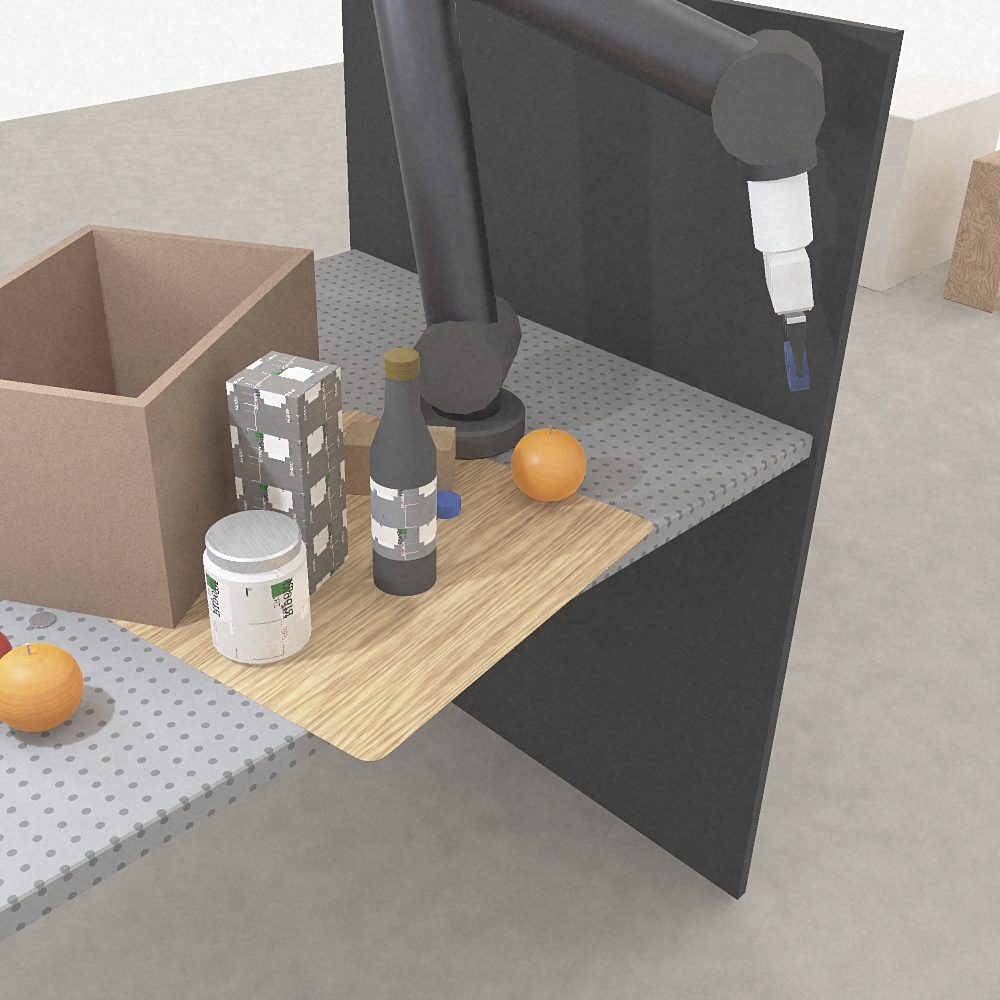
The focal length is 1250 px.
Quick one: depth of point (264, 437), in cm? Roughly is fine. 109 centimetres
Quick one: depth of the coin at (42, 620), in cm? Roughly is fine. 111 centimetres
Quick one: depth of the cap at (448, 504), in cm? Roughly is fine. 128 centimetres
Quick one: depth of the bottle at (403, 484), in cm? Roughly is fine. 110 centimetres
